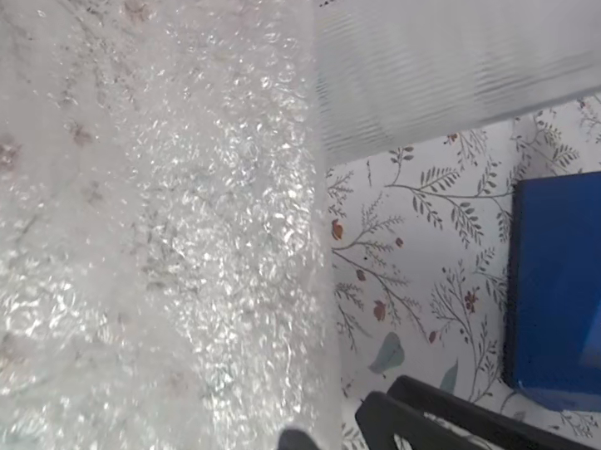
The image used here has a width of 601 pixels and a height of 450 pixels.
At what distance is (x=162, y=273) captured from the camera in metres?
0.267

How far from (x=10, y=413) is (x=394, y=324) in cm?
23.3

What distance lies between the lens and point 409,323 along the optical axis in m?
0.386

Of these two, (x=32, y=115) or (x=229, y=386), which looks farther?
(x=229, y=386)

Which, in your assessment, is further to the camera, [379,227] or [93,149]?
[379,227]

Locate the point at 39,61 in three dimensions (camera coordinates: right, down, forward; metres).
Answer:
(-0.118, -0.069, 0.229)

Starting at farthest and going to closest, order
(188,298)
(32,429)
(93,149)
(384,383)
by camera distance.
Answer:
(384,383)
(188,298)
(93,149)
(32,429)

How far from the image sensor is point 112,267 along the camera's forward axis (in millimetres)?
249

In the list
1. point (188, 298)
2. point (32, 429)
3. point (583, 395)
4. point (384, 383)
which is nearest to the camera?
point (32, 429)

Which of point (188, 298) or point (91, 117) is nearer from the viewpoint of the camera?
point (91, 117)

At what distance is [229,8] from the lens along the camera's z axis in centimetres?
31.0

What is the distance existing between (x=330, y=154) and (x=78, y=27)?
15.9 cm

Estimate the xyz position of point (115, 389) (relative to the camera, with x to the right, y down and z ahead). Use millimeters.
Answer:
(-83, 69, 245)

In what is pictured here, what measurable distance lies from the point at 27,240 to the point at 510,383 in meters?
0.347

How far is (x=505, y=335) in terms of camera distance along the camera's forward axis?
465mm

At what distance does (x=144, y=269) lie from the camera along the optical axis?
260mm

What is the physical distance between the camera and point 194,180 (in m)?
0.285

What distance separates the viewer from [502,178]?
1.569ft

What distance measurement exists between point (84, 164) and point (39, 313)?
6.5 cm

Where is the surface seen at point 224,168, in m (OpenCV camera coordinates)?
(-0.042, -0.028, 0.298)

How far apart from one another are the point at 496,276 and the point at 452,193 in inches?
2.64

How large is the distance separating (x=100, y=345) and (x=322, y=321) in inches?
5.29

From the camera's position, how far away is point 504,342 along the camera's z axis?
1.501ft
